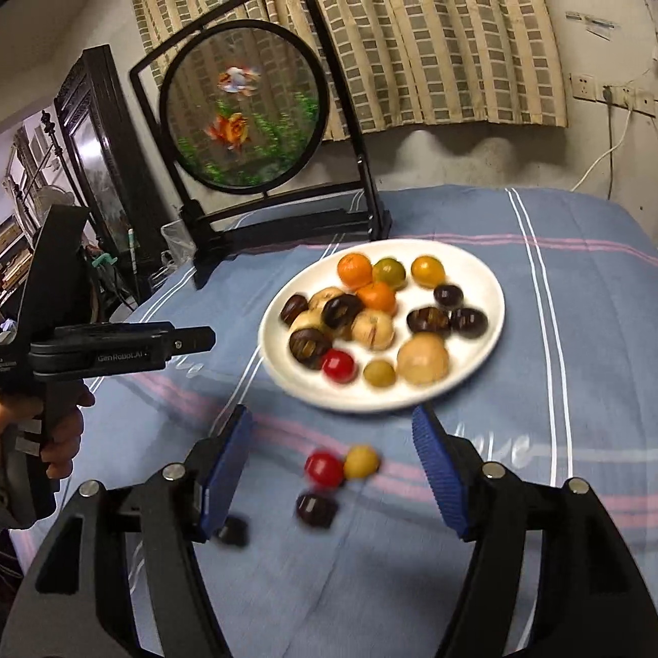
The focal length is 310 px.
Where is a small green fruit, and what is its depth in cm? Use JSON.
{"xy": [378, 374], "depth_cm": 25.7}
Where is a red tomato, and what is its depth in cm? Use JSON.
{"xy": [339, 365], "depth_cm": 27.1}
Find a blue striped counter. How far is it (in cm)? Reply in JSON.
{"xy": [566, 329], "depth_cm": 23.9}
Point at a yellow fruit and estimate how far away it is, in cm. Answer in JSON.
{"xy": [361, 461], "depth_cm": 21.2}
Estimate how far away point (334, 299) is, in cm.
28.7
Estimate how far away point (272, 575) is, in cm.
17.3
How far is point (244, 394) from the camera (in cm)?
31.8
